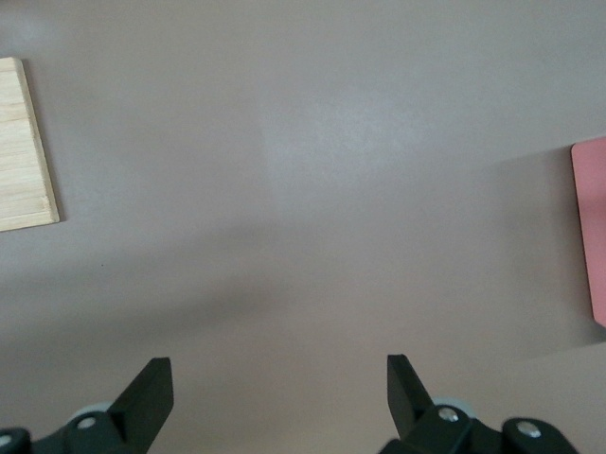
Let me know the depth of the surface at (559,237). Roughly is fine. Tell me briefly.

It's roughly 583 millimeters from the lens.

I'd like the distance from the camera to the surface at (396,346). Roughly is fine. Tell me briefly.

596 millimeters from the camera.

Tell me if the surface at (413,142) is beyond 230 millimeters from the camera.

yes

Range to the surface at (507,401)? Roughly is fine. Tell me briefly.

Around 614 millimeters.

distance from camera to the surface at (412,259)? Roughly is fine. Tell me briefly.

It's roughly 580 millimeters from the lens.

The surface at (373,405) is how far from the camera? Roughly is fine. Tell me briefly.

Roughly 607 millimeters from the viewpoint.

